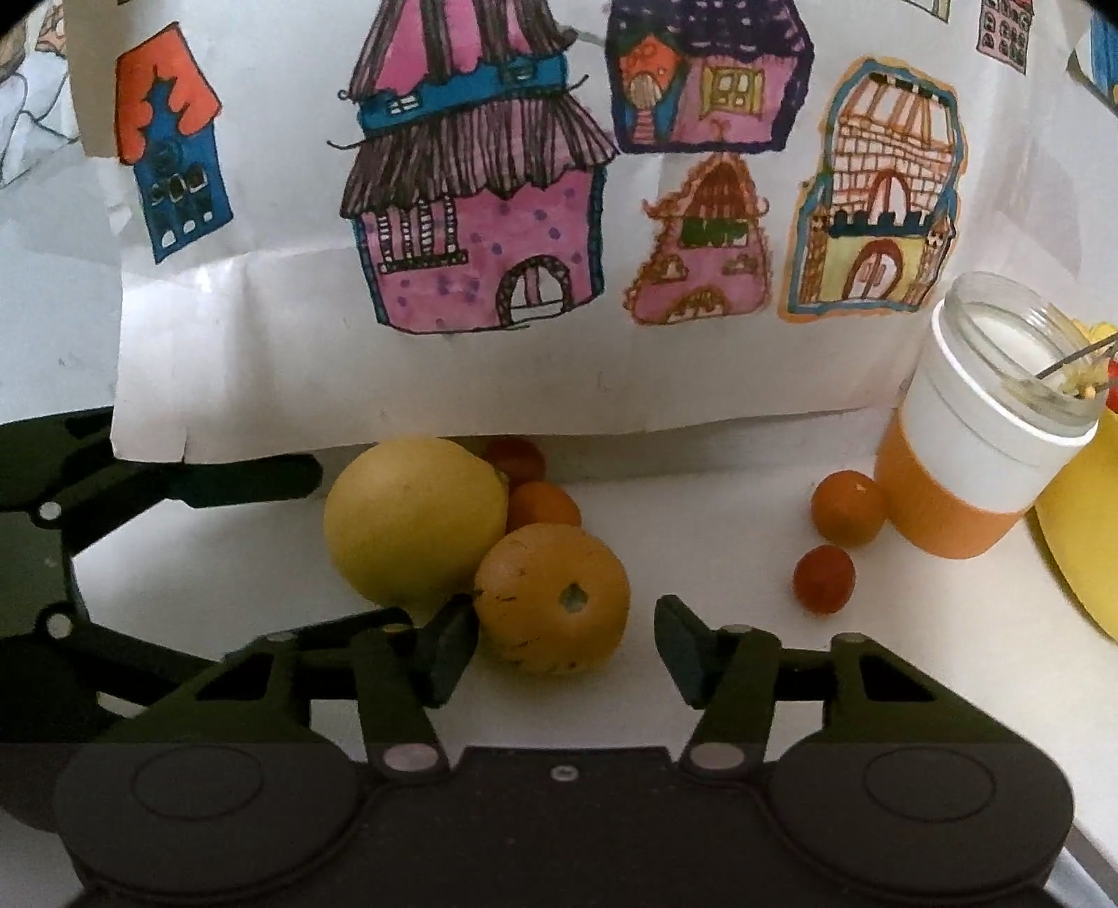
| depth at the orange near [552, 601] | 14.5 cm |
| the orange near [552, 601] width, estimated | 4.6 cm |
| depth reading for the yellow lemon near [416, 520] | 15.0 cm |
